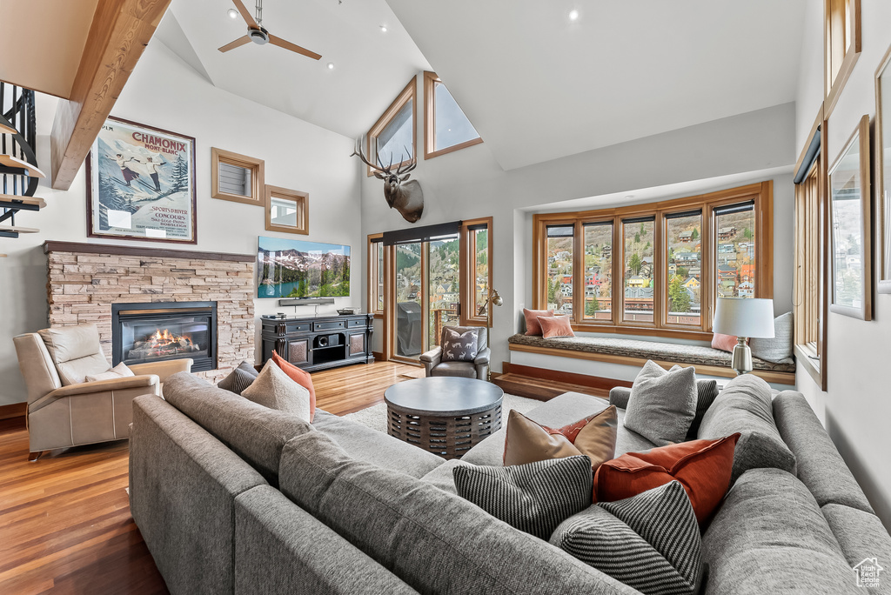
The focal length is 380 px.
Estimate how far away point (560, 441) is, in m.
1.200
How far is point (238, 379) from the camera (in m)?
2.135
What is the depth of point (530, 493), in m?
0.927
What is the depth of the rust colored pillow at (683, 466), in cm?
97.5
